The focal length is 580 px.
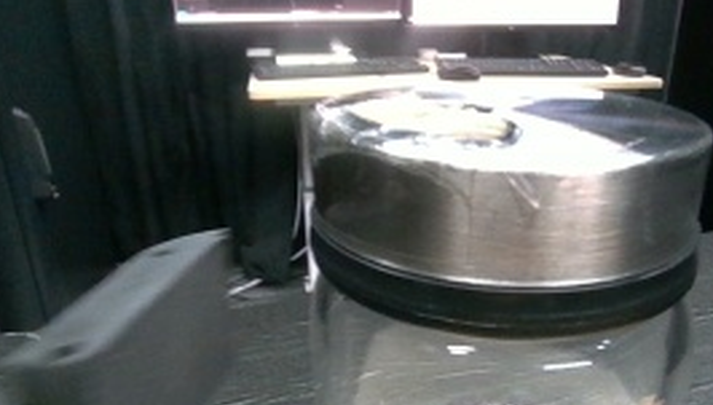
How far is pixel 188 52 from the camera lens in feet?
6.020

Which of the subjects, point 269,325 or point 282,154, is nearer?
point 269,325

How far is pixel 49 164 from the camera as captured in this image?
154.1cm

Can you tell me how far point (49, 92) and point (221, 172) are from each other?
52.8 cm

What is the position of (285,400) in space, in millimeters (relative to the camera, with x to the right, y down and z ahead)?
(-24, 68, 199)

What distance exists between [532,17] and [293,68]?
2.414 ft

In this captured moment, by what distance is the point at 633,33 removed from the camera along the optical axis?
1.943m

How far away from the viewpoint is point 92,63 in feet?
6.016

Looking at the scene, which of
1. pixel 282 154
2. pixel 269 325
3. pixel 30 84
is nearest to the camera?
pixel 269 325

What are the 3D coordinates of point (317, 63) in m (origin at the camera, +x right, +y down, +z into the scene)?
(-0.104, -0.392, 1.674)

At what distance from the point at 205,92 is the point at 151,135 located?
9.03 inches

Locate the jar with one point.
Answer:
(505,307)

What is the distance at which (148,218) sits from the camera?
201.7cm

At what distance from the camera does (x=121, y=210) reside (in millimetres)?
1998

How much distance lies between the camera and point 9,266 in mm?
1348

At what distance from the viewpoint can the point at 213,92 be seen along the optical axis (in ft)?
6.145

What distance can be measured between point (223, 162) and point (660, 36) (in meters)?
1.573

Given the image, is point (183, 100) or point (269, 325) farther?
point (183, 100)
